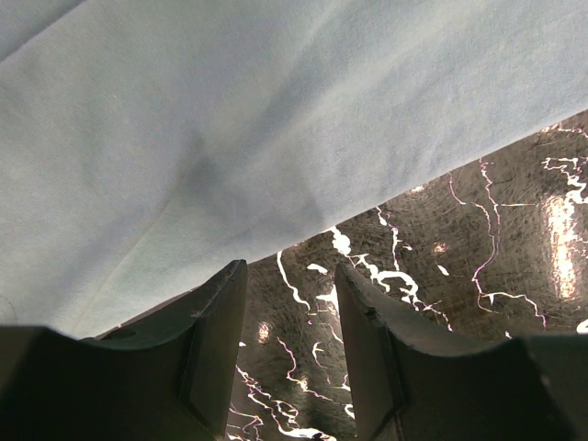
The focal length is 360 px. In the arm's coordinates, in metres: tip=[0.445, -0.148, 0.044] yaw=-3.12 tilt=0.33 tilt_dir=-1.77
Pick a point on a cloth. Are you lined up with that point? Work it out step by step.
Cloth: pixel (185, 137)
Where the gripper would land: (287, 233)
Offset right in the picture ≈ -0.042 m
Offset up in the picture ≈ 0.049 m
Picture right, in the arm's axes = (cos(yaw), sin(yaw)) = (cos(-3.12), sin(-3.12)) = (-1.000, -0.022)
Picture up, in the arm's axes = (-sin(yaw), cos(yaw)) = (0.022, -1.000)
Move = offset right × picture right + offset up × picture up = -0.042 × (-1.000, -0.022) + 0.049 × (0.022, -1.000) = (0.043, -0.048) m
Target = tip + move = (0.445, -0.148) + (0.043, -0.048) = (0.488, -0.196) m
Length of the move = √(0.043² + (-0.048)²) = 0.064 m
Lined up (within 0.02 m)? 0.064 ≥ 0.02, so no
